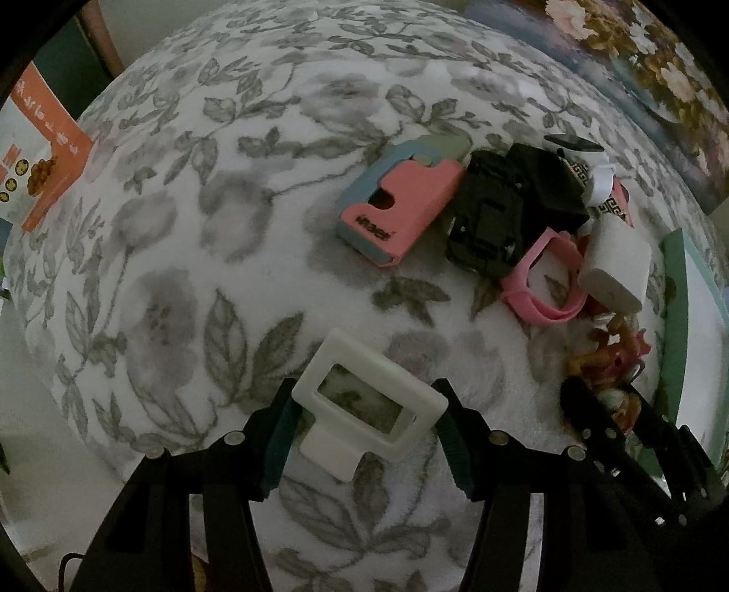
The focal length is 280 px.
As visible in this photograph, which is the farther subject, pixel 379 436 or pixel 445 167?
pixel 445 167

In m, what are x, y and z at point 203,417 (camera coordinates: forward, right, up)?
(0.119, -0.081, -0.053)

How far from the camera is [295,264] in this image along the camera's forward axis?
0.134m

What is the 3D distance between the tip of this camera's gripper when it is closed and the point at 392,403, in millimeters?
17

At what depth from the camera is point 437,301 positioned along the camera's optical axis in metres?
0.132

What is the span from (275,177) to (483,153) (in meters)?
0.118

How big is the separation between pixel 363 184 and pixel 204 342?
111 mm

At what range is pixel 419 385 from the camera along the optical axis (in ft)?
0.303

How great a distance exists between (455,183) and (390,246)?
5.2cm

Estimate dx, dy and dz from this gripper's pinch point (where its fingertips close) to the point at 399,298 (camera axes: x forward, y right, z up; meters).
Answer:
(0.002, 0.017, 0.042)

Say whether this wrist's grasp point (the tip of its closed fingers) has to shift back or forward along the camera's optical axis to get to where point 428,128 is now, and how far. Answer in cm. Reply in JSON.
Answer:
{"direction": "forward", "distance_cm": 2.4}

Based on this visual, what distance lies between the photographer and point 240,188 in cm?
14.2

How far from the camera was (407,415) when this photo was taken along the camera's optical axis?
0.099m

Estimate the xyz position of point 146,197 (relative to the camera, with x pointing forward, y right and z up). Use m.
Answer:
(0.141, -0.153, 0.081)

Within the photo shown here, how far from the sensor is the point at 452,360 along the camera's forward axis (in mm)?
127

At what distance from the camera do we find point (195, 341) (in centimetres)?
12.5

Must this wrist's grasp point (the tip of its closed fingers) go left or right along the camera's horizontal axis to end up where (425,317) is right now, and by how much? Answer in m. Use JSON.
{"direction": "right", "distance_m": 0.030}

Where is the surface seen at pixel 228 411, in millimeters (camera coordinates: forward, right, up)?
(120, -65, -48)

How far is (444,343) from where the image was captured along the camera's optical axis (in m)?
0.129

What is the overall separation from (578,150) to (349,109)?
0.485ft

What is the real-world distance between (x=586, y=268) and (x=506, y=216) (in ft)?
0.173

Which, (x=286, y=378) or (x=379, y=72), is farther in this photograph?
(x=379, y=72)

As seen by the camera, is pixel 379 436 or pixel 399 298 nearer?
pixel 379 436

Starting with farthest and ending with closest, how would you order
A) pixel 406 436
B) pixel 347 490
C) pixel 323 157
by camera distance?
pixel 323 157 > pixel 347 490 > pixel 406 436

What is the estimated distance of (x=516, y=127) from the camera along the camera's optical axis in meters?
0.162

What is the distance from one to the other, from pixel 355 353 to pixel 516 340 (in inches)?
3.54

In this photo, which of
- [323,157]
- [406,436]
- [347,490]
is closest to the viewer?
[406,436]
